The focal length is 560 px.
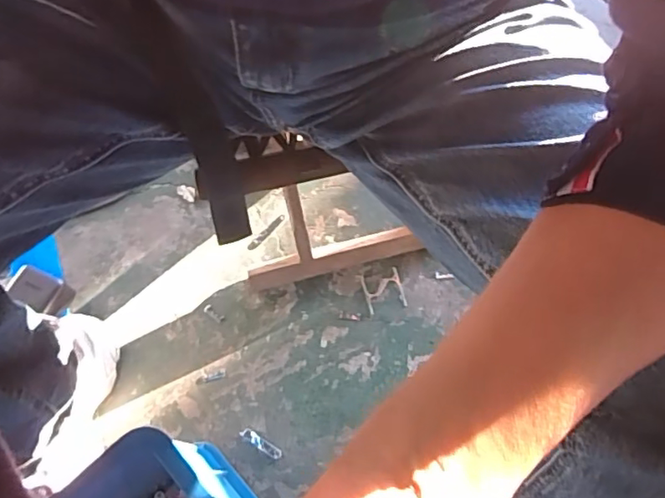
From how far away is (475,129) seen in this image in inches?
12.85

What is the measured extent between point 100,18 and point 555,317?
314mm

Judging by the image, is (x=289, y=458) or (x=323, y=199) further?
(x=323, y=199)

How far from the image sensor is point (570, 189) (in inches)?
8.46

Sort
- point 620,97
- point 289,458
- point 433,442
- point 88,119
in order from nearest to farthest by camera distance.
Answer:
point 433,442, point 620,97, point 88,119, point 289,458

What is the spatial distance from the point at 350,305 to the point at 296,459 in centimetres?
19.2

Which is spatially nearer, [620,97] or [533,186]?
[620,97]

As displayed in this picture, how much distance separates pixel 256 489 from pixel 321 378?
0.141 m

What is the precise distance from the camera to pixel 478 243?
0.302 m

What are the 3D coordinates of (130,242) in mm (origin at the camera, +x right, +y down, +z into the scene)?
(-262, -8, 730)

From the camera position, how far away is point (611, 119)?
0.213 m

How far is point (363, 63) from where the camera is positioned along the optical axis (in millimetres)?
350

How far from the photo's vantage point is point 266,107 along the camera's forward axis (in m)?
0.389

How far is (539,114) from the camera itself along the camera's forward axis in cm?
30.3

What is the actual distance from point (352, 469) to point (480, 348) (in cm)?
6.1

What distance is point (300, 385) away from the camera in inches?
26.21

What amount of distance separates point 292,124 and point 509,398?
0.286 m

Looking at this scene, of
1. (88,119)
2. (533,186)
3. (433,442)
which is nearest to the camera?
(433,442)

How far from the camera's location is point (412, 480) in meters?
0.177

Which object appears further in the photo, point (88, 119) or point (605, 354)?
point (88, 119)

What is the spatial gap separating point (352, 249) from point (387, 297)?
0.247ft

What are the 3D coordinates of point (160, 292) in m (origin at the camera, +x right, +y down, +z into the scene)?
(-0.216, 0.055, 0.708)

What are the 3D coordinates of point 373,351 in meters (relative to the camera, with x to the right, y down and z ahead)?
(0.050, 0.126, 0.681)
